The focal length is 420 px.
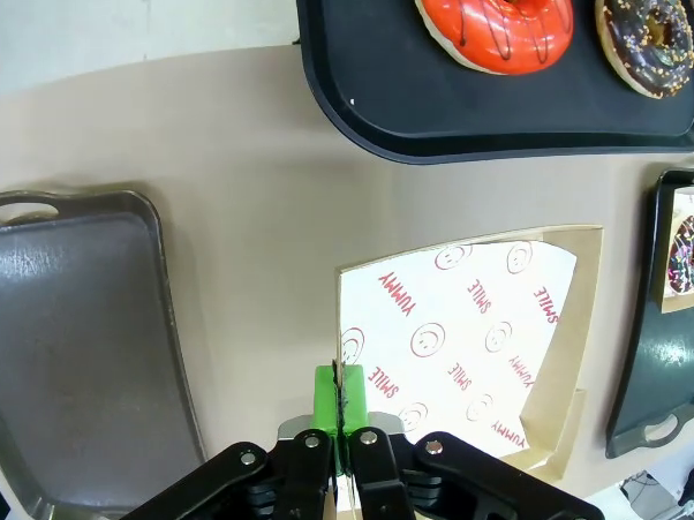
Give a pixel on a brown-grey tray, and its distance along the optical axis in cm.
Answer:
(75,336), 32.4 cm

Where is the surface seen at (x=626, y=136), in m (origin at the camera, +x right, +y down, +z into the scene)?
(0.185, -0.082, 0.224)

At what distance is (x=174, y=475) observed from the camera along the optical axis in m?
0.37

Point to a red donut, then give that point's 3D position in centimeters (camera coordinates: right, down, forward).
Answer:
(496, 19), at (7.3, -11.8, 17.1)

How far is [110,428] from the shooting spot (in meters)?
0.35

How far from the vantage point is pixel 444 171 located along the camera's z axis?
13.47 inches

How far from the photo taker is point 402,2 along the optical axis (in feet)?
0.60

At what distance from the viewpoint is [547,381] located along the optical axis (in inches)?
7.50

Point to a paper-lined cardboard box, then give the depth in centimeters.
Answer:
(467,336), 17.3 centimeters

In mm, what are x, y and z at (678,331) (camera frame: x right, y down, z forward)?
(452, 97, 435)

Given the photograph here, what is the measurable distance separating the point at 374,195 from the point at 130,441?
0.34 meters

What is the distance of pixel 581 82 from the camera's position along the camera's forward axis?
0.21 metres

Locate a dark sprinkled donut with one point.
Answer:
[648,35]

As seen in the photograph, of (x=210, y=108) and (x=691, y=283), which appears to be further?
(x=691, y=283)

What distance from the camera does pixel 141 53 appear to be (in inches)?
11.14

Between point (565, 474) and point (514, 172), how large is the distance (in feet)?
1.39

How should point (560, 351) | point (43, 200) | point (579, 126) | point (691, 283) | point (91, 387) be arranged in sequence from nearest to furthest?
point (560, 351), point (579, 126), point (43, 200), point (91, 387), point (691, 283)

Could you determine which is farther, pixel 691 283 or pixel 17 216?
pixel 691 283

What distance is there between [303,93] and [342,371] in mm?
246

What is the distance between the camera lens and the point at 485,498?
0.265 feet

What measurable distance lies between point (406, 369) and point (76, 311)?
12.11 inches
